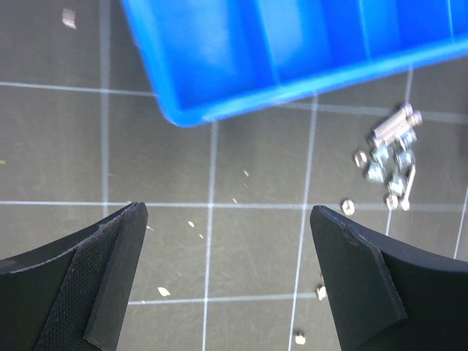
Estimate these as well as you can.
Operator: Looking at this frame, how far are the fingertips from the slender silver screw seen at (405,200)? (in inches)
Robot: 11.0
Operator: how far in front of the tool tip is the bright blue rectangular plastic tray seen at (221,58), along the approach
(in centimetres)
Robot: 18.1
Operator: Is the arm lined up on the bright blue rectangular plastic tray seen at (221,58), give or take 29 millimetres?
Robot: Yes.
